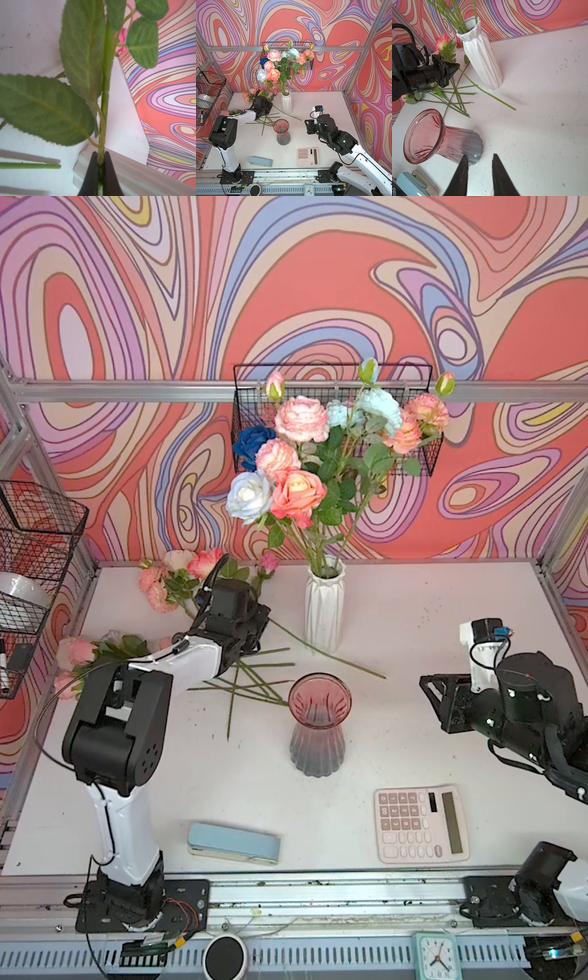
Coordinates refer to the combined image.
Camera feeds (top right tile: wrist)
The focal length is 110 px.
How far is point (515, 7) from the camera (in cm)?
47.4
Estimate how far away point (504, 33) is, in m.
0.581
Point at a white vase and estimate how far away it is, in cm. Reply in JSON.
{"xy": [481, 56], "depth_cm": 31.7}
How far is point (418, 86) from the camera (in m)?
0.322
